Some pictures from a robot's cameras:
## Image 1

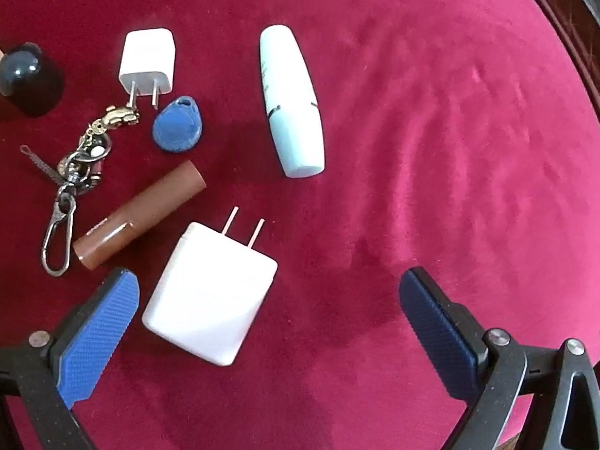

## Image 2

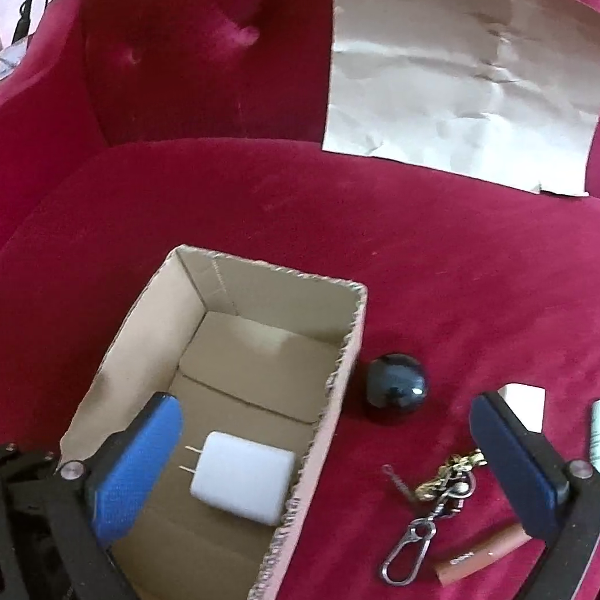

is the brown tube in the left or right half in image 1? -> Left
